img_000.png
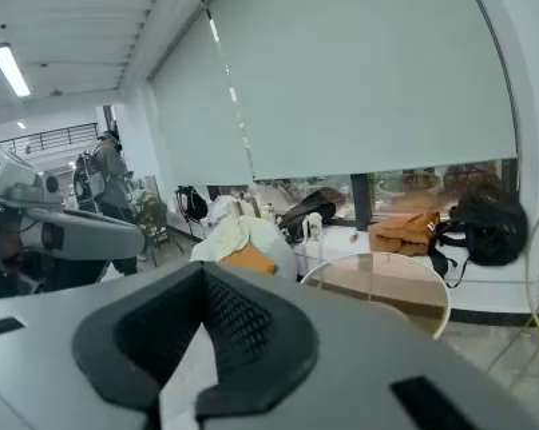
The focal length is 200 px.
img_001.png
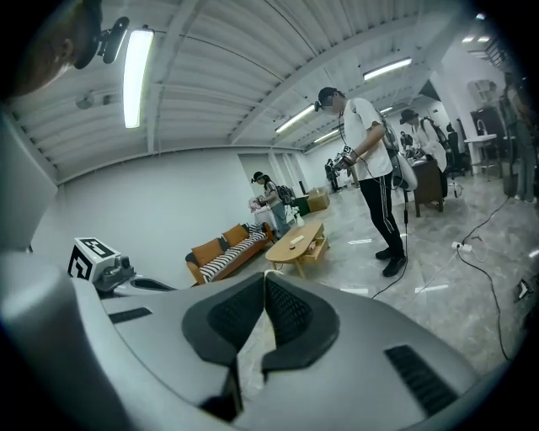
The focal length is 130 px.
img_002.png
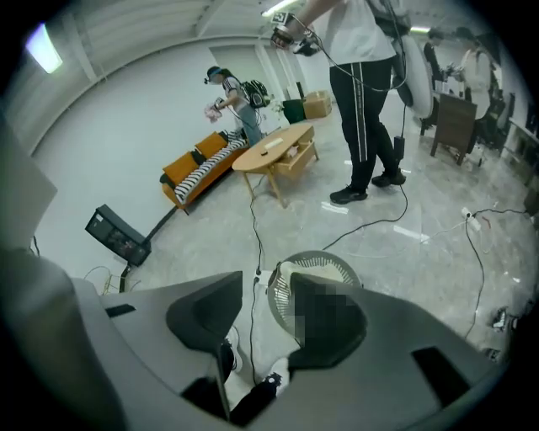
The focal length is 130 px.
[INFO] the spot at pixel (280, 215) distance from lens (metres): 1.10
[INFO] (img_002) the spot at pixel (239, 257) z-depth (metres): 0.97
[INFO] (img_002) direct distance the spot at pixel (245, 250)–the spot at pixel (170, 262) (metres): 1.03
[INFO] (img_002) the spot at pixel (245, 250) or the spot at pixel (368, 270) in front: spot at pixel (368, 270)
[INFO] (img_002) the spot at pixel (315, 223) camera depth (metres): 0.92
